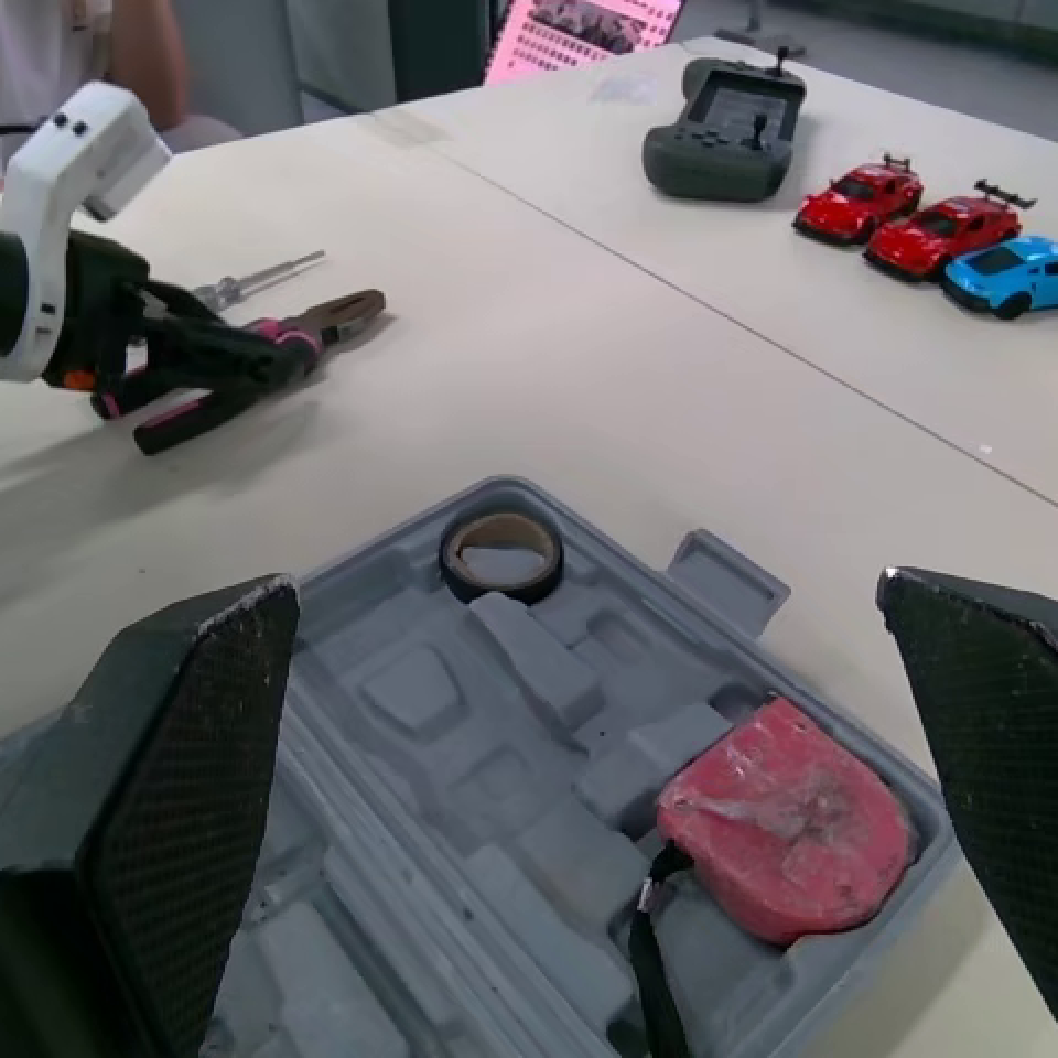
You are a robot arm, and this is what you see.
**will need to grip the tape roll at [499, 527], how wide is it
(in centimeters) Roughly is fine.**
4

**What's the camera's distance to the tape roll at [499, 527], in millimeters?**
329

